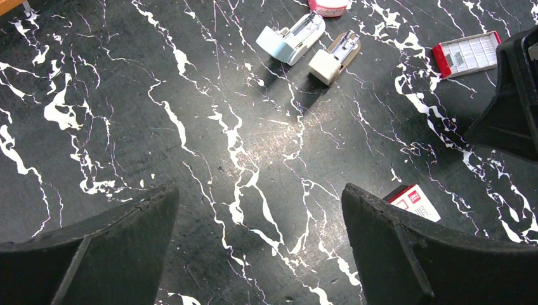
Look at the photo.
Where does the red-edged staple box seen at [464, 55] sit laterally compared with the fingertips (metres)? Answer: Roughly 0.218 metres right for the red-edged staple box seen at [464, 55].
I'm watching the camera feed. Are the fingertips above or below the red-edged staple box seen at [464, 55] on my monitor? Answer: The fingertips appear below the red-edged staple box seen at [464, 55] in the photo.
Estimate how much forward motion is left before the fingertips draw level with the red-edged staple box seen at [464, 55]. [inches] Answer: Estimated 7.4 inches.
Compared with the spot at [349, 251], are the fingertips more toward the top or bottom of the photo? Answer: The fingertips are closer to the top edge than the spot at [349, 251].
